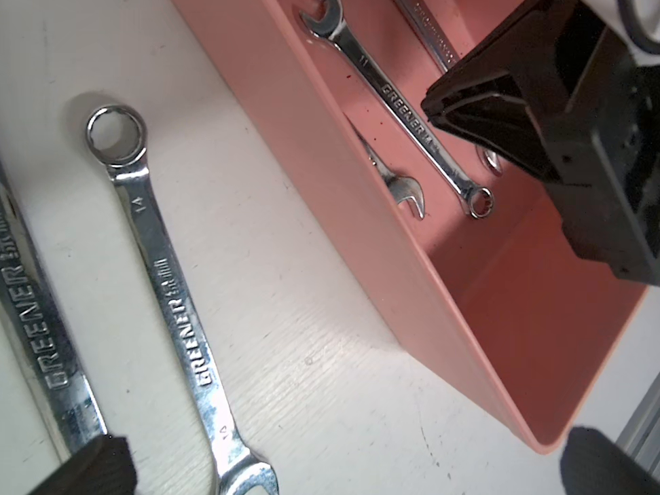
Estimate how far from the lens the storage box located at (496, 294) is.

252 millimeters.

Need the left-right offset of the storage box wrt the fingertips.

Right by 80 millimeters.

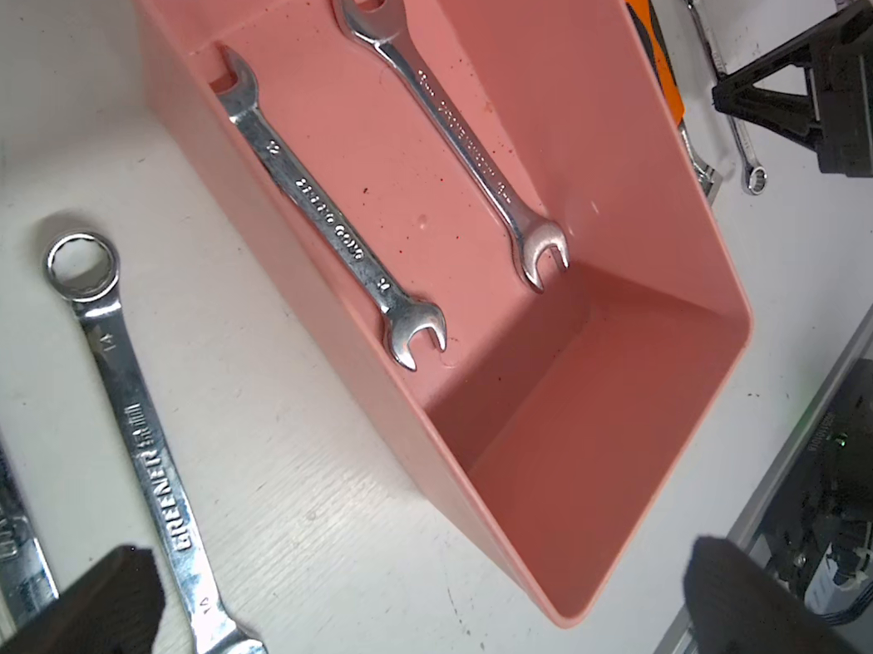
Estimate how far from the lens the wrench located at (378, 24) is.

247 millimeters.

Need the left-right offset of the long spanner located at (411, 315) wrt the fingertips.

Left by 7 millimeters.

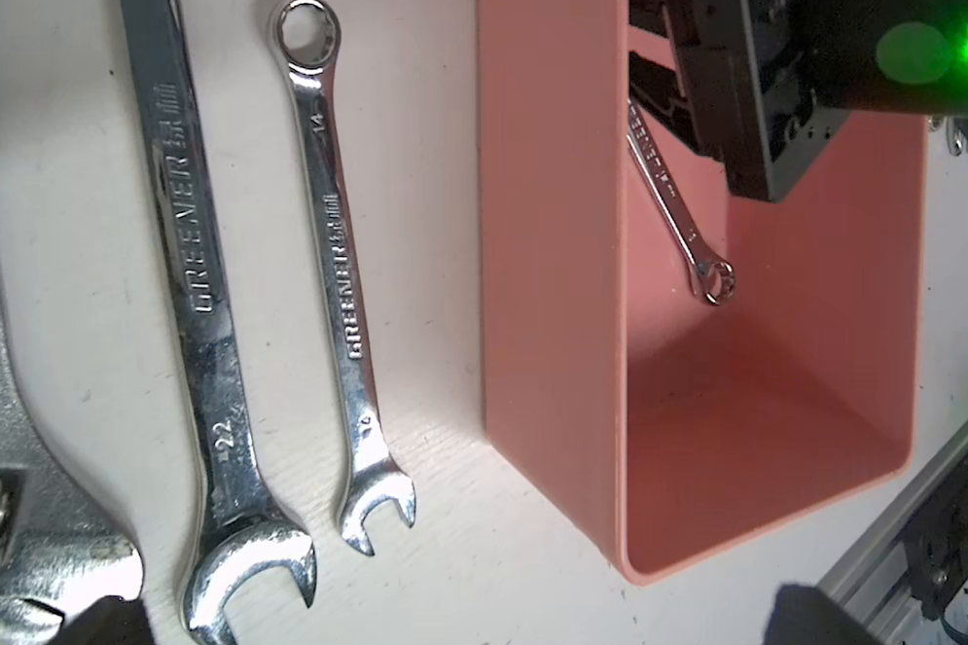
Estimate how far from the lens the long slim wrench located at (375, 483) is.

228 millimeters.

Need the left-right offset of the small wrench located at (712, 276) wrt the fingertips.

Right by 114 millimeters.

